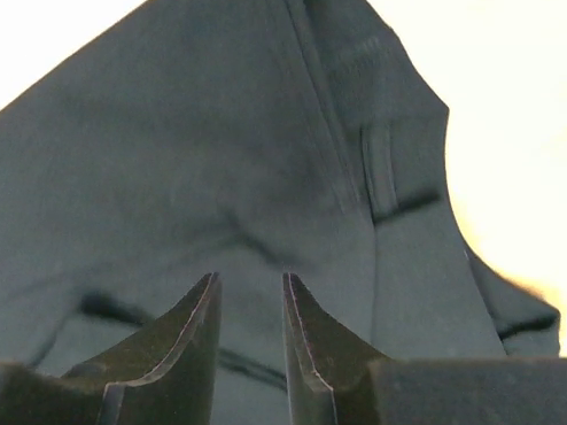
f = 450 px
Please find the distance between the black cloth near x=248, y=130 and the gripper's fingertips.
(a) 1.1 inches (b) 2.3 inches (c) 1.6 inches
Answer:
(b)
